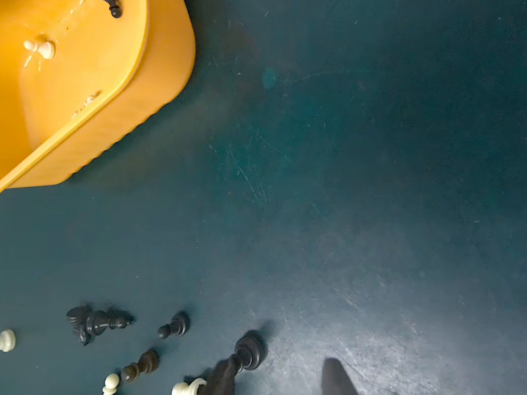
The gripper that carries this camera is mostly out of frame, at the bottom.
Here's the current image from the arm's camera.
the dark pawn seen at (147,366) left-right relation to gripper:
left
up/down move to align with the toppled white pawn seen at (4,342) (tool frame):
down by 0.219 meters
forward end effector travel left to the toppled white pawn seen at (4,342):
0.198 meters
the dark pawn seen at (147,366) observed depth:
0.280 meters
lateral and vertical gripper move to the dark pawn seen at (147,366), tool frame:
left by 0.100 meters / down by 0.159 meters
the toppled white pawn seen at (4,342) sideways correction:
left by 0.288 meters
